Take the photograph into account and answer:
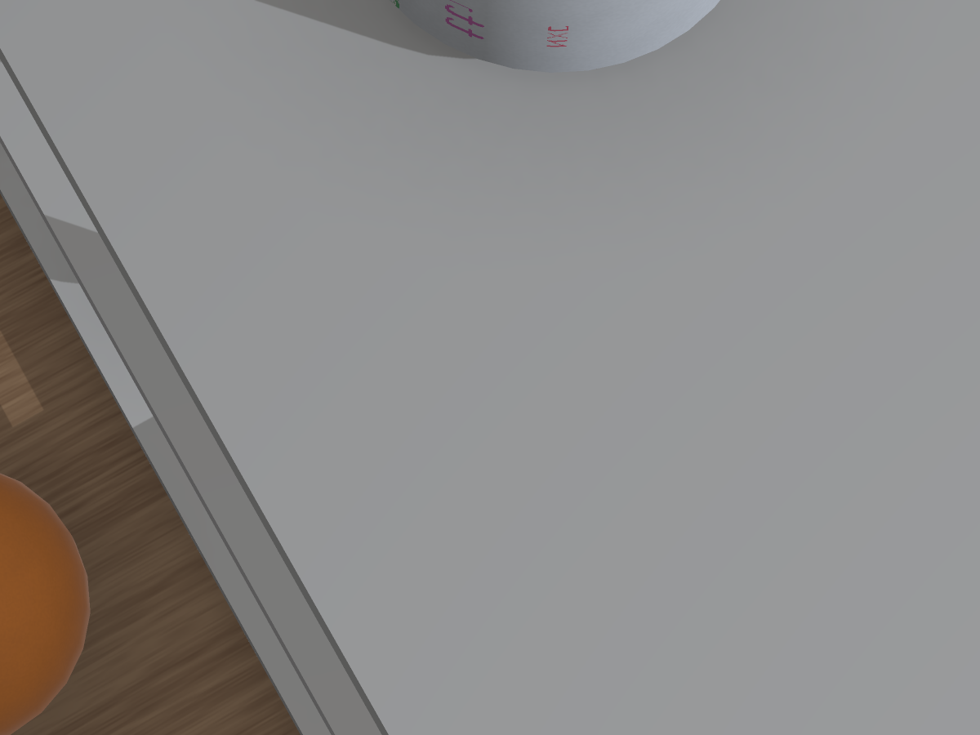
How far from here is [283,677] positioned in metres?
0.747

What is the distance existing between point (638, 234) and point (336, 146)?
0.058m

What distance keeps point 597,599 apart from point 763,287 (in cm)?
6.6

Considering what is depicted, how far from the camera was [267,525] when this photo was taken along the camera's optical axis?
18.17 inches

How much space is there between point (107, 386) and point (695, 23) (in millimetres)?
353

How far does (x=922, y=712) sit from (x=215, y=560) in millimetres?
348

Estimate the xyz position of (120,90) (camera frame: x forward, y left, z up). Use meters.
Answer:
(0.482, 0.069, 0.052)

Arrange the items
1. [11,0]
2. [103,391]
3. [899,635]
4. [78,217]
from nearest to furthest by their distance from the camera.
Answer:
[899,635] < [11,0] < [78,217] < [103,391]

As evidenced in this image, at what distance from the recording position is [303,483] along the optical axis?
1.502 ft

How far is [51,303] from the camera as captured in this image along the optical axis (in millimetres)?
798

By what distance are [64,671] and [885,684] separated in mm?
330

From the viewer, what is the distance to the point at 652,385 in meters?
0.465

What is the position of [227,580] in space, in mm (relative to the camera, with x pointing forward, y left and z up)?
(756, 77, -62)

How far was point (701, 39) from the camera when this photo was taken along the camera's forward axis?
48.7 centimetres

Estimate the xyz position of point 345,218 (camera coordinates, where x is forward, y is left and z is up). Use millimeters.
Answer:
(474, 26, 27)

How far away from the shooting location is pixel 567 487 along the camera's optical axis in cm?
45.8

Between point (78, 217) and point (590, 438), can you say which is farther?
point (78, 217)

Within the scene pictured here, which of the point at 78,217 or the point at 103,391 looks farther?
the point at 103,391

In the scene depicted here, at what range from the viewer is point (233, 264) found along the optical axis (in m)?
0.471

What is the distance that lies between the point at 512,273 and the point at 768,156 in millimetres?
53

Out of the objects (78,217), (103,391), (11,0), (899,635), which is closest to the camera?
(899,635)

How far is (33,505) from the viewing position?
0.720 m

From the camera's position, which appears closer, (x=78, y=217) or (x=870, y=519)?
(x=870, y=519)
